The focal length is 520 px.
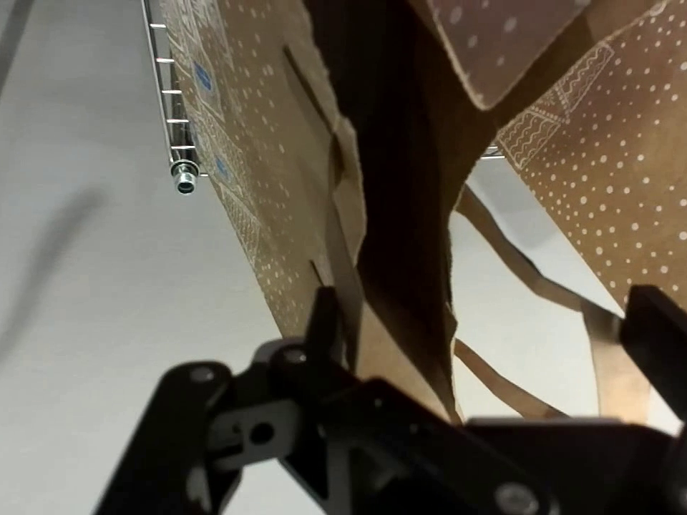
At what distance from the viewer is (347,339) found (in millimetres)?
155

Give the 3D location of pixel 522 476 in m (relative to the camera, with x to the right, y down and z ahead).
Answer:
(0.025, 0.030, 0.071)

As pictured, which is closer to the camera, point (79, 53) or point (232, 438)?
point (232, 438)

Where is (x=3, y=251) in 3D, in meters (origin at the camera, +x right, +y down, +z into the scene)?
(-0.399, -0.007, 0.660)

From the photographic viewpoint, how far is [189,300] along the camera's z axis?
620 millimetres

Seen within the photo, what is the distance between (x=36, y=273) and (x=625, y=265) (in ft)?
2.03

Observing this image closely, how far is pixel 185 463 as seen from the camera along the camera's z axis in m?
0.09

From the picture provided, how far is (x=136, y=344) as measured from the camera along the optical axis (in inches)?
22.71

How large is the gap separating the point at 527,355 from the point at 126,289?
466 mm

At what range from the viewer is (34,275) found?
2.091 ft

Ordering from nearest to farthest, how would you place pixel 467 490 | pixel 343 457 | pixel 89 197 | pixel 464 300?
pixel 467 490, pixel 343 457, pixel 464 300, pixel 89 197

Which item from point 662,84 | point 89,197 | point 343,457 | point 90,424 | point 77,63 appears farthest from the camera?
point 77,63

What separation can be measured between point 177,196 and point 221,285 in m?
0.18

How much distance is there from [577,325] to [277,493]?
386 mm

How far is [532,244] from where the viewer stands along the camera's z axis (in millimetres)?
689

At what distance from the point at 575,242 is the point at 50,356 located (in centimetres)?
51.7

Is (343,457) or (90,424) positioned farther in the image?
(90,424)

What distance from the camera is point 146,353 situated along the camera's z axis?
0.57 metres

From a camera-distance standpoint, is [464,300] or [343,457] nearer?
[343,457]

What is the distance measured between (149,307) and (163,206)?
0.17 metres

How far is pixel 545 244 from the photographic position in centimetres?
68.9

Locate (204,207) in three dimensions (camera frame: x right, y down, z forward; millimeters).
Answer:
(-186, -68, 730)

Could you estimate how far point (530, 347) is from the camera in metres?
0.59
